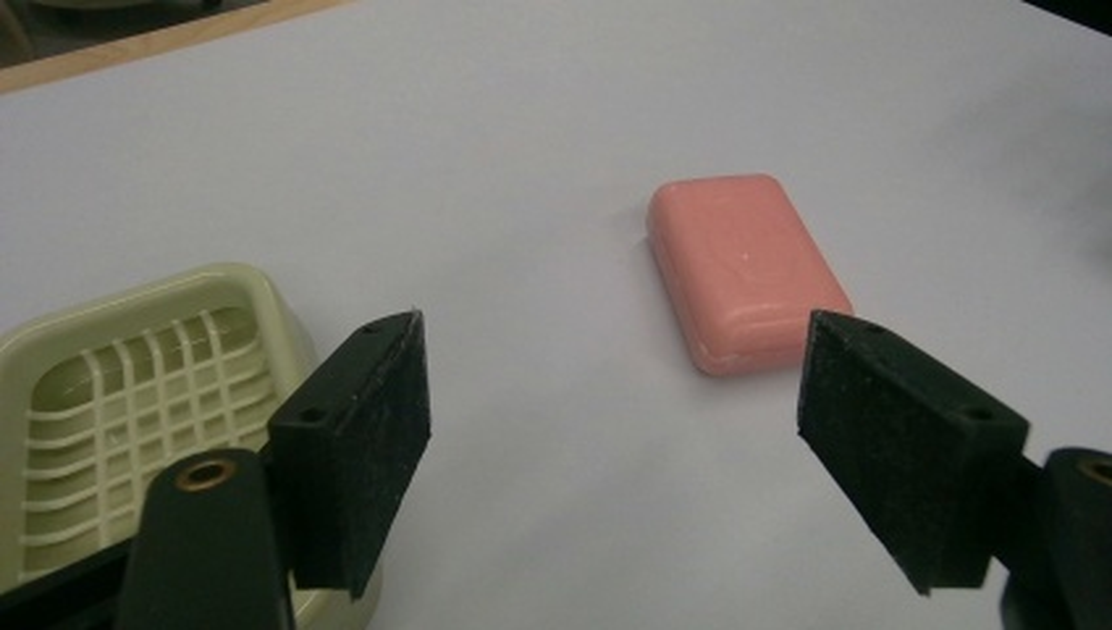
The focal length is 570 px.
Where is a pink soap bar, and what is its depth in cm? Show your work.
Location: (746, 274)
Opposite edges: (672, 296), (813, 245)
Size in pixels = sqrt((813 - 672)^2 + (296 - 245)^2) = 150 px
Real size ≈ 5.3 cm
Distance from the camera = focal length * real size / size in pixels = 570 * 5.3 / 150 = 20.1 cm
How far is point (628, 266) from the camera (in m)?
0.229
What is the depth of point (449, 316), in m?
0.213
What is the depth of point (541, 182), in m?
0.258
